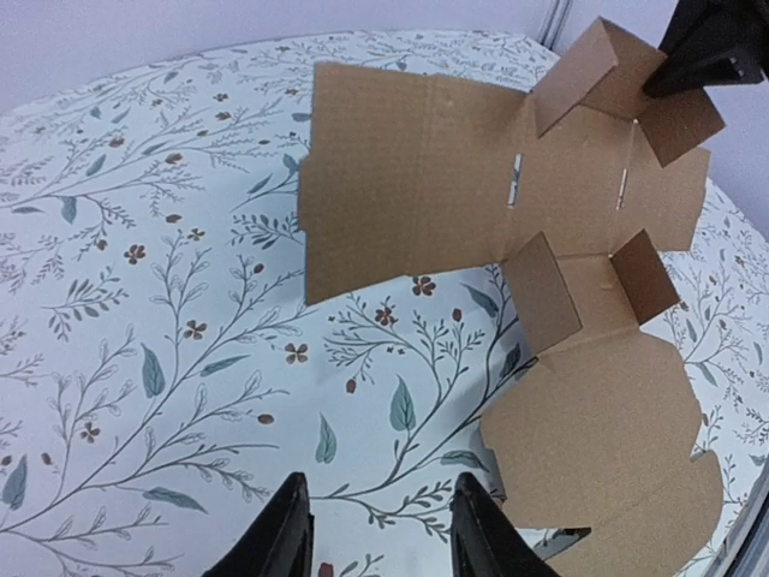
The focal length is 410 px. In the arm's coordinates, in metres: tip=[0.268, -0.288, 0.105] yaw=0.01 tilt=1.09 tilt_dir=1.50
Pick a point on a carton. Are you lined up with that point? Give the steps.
Carton: at (561, 183)
Going straight down, the gripper lands at: (346, 520)
Error right in the picture ≈ 0.109 m
Error up in the picture ≈ 0.167 m
Picture right, in the arm's axes = (cos(yaw), sin(yaw)) = (cos(0.01), sin(0.01)) = (1.000, 0.010)
Picture up, in the arm's axes = (-sin(yaw), cos(yaw)) = (-0.010, 1.000)
Move = error right * picture right + error up * picture up = 0.109 * (1.000, 0.010) + 0.167 * (-0.010, 1.000) = (0.107, 0.168) m
Target = tip + move = (0.268, -0.288) + (0.107, 0.168) = (0.375, -0.120) m
Distance to move = sqrt(0.107^2 + 0.168^2) = 0.199 m
Lined up (within 0.02 m)? 0.199 >= 0.02, so no
